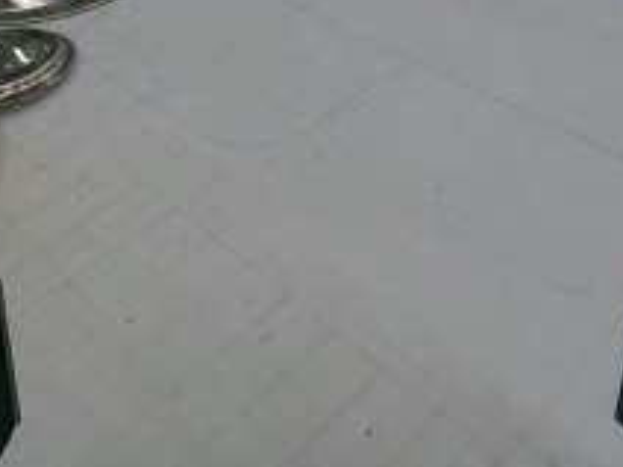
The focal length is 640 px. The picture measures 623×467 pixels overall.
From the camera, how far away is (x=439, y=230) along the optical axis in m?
0.23

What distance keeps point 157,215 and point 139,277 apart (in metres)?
0.03

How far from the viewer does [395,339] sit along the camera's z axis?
195 millimetres

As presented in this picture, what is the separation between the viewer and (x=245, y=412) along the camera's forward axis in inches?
6.98

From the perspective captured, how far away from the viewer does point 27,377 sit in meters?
0.18

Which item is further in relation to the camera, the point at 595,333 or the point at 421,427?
the point at 595,333

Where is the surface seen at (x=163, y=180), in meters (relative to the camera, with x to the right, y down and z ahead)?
(-0.057, -0.020, 0.243)

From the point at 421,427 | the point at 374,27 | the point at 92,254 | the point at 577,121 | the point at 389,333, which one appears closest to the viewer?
the point at 421,427

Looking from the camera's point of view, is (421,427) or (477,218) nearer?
(421,427)

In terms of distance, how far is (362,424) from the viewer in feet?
0.58

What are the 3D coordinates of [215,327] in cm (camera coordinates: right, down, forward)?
(-3.0, 2.9, 19.7)

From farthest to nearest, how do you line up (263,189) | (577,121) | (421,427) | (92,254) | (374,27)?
(374,27)
(577,121)
(263,189)
(92,254)
(421,427)

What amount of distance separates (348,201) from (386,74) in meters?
0.08

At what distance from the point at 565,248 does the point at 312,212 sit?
3.34 inches

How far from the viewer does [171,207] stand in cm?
23.3

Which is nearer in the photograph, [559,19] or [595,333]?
[595,333]

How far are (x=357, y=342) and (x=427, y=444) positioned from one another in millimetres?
37

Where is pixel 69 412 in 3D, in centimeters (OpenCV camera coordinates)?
(-7.0, 5.2, 17.6)

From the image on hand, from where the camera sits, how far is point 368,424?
176mm

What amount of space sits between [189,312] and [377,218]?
7.4 centimetres

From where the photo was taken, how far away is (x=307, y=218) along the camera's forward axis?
9.02 inches

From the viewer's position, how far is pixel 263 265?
214mm

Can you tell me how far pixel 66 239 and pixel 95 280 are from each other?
0.078 feet
